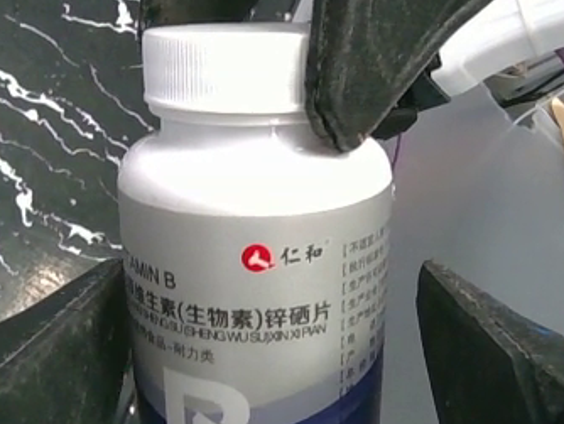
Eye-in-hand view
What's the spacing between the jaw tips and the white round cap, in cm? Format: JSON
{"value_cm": 6.0}

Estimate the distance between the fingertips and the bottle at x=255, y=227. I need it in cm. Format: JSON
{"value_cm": 4.8}

